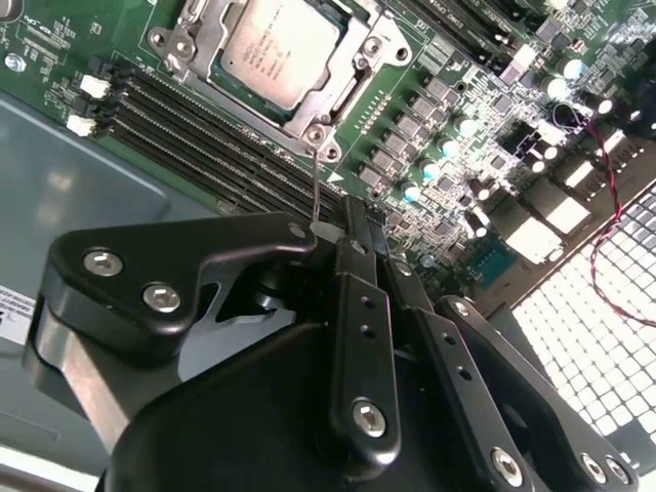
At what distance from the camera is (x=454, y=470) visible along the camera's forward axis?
0.219 feet

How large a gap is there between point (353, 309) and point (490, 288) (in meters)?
0.16

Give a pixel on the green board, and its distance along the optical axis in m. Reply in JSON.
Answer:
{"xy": [482, 153], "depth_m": 0.205}

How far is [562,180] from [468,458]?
0.588ft

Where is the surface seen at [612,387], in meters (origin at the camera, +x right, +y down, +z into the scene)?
(0.105, 0.053, 0.147)

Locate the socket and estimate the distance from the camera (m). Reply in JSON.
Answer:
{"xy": [204, 46], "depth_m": 0.176}

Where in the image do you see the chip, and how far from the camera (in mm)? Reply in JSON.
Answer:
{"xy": [278, 48], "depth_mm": 176}

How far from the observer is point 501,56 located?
17.2 centimetres

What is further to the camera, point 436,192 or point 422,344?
point 436,192

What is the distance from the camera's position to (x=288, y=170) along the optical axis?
0.21 metres

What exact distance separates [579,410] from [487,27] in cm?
16.0

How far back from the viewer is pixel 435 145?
204 mm

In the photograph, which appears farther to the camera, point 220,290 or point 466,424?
point 220,290

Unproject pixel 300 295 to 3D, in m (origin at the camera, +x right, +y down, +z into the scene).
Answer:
(-0.007, 0.014, 0.112)

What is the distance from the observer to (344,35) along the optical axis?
6.84 inches

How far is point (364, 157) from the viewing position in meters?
0.21

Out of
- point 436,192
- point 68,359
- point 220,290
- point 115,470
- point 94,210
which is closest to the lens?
point 115,470

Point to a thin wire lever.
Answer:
(317, 190)

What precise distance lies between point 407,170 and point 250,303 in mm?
132

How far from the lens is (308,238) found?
111mm

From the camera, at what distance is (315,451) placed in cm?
6.2
